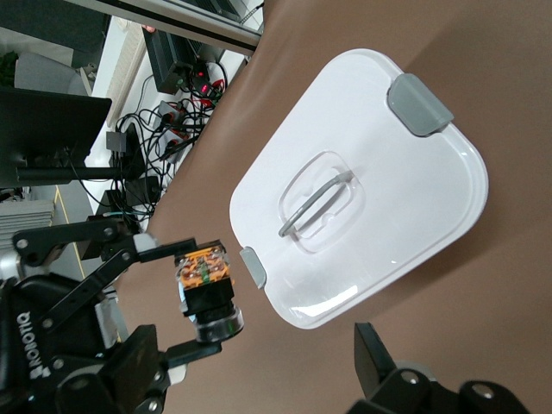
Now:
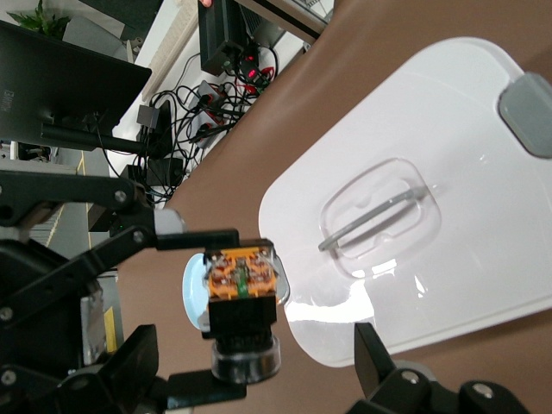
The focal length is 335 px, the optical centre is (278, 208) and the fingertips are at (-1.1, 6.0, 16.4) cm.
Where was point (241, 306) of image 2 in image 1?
[206, 289]
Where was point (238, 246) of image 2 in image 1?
[196, 249]
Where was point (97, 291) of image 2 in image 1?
[104, 298]
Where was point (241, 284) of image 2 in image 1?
[204, 274]
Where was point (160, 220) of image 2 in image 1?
[139, 242]
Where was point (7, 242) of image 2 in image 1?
[37, 277]
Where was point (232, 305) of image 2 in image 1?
[200, 290]
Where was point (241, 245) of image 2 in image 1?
[198, 248]
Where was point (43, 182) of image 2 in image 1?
[54, 232]
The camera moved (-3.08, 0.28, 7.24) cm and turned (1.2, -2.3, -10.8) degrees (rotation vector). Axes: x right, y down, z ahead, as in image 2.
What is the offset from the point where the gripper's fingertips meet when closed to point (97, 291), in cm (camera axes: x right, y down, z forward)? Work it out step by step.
Match in image 1: (104, 298)
Lens distortion: small, but the parallax is too slight for a reliable depth
Estimated depth ≈ 18.4 cm
Right of the camera ≈ -10.1 cm
Down from the camera ≈ 4.6 cm
From the fingertips = (right, down, depth) - fingertips = (-10.1, 4.6, 18.4) - (-1.1, 6.0, 16.4) = (-9.0, -1.4, 2.0) cm
Between the fingers? no
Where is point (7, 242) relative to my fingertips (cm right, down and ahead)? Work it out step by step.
Match in image 1: (37, 277)
Lens distortion: small
With the camera's turn undone = (37, 277) rotated by (-1.2, 2.3, 10.8) degrees = (47, 238)
Parallax in x = 47 - 7 = 40 px
Pixels from centre = 47 - 278 = -231 px
Depth = (focal length * move right - pixels from centre * move ahead) / parallax = (335 * (-3.08) - (-231) * 7.24) / 40 = (-1031.8 - (-1672.44)) / 40 = 640.64 / 40 = 16.0 cm
Right of the camera ≈ -13.1 cm
Down from the camera ≈ 1.7 cm
From the fingertips = (right, down, depth) - fingertips = (-13.1, 1.7, 16.0) - (-1.1, 6.0, 16.4) = (-12.0, -4.3, -0.4) cm
Between the fingers? no
